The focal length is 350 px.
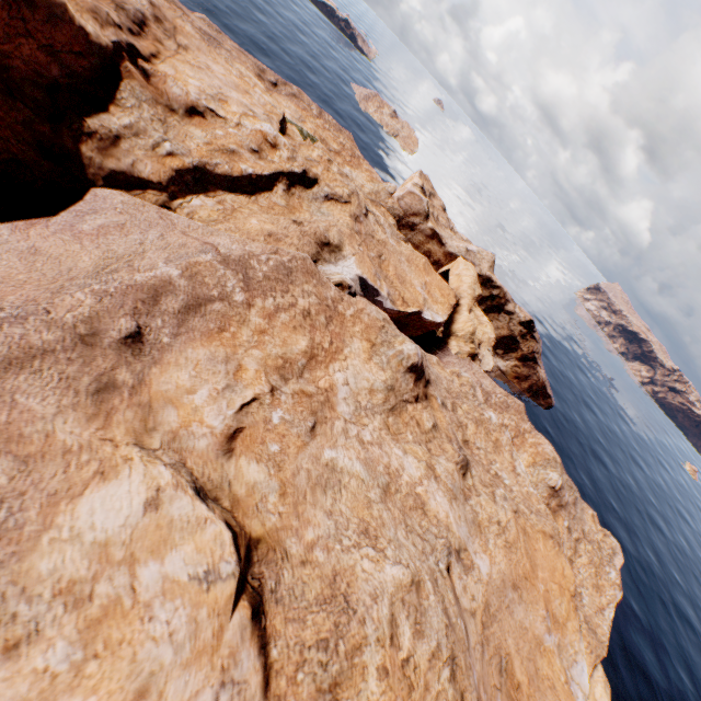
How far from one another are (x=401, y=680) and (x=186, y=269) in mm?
20659

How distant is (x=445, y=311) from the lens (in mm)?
44938

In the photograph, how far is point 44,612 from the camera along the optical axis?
951cm

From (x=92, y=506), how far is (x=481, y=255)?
2623 inches

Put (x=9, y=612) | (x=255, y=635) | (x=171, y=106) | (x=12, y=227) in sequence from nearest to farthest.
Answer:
(x=9, y=612)
(x=255, y=635)
(x=12, y=227)
(x=171, y=106)

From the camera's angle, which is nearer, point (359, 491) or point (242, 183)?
point (359, 491)

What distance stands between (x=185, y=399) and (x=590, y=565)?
46.4 metres

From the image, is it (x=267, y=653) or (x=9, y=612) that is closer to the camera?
(x=9, y=612)

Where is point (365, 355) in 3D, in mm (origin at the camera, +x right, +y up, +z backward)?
(1111, -370, -26328)

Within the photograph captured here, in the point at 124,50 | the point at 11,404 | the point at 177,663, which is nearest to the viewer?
the point at 177,663

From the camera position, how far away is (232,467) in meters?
15.8

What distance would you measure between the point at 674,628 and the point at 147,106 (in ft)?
326

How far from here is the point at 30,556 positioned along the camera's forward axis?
9859 millimetres

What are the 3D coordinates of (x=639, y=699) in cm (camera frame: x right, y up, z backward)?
(3502, -4233, -4253)

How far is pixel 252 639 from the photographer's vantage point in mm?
12492

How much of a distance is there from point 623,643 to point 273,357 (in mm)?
61910

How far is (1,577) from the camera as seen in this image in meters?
9.33

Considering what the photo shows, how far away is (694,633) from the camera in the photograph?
61906mm

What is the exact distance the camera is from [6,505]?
10.1m

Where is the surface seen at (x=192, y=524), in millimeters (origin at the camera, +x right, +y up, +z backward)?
(-5757, -6315, -12750)

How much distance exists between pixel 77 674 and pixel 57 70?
29114 millimetres

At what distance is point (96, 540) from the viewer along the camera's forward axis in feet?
35.6

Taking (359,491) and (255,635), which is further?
(359,491)
